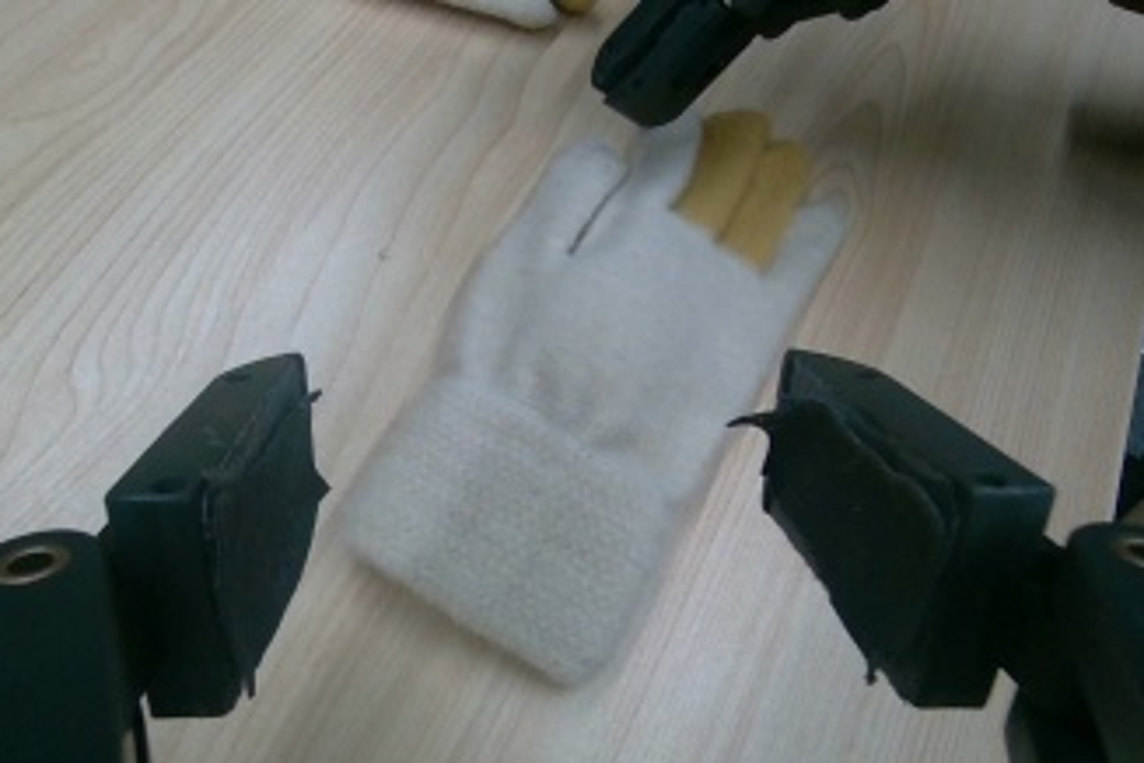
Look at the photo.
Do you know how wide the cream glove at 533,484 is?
8.5 centimetres
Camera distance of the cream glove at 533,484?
19.2 centimetres
